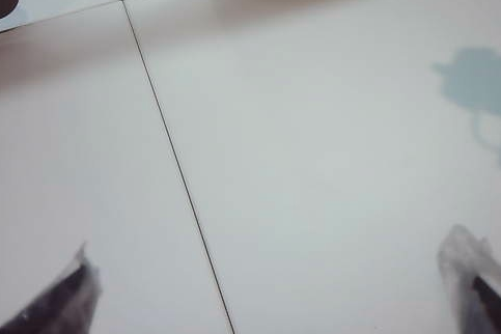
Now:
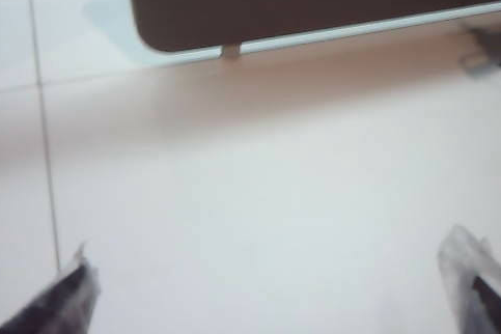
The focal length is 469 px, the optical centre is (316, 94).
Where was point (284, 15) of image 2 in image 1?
out of view
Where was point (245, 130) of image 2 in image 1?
[288, 16]
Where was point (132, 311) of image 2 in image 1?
[219, 135]
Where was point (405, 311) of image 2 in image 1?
[421, 124]
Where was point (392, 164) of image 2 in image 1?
[413, 30]
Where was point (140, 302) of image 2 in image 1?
[224, 130]
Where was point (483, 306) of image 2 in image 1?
on the gripper
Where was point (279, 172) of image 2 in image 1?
[319, 43]
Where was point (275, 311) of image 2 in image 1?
[322, 130]
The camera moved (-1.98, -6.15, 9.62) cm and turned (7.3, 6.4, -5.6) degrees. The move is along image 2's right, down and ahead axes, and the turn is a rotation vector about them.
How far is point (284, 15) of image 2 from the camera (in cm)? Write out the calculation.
In image 1: out of view, so can't triangulate
Estimated depth ≈ 54.7 cm
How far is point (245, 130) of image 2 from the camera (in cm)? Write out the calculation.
In image 1: (288, 16)
Lens distortion: small
Without the rotation = (288, 16) rotated by (-7.3, -6.4, 5.6) degrees = (240, 71)
Shift in y = 71 - 130 = -59 px
Pixels from centre = 71 - 94 = -23 px
Depth = (focal length * move down - pixels from centre * move ahead) / shift = (469 * (-6.15) - (-23) * 9.62) / (-59) = (-2884.35 - (-221.26)) / (-59) = -2663.09 / (-59) = 45.1 cm
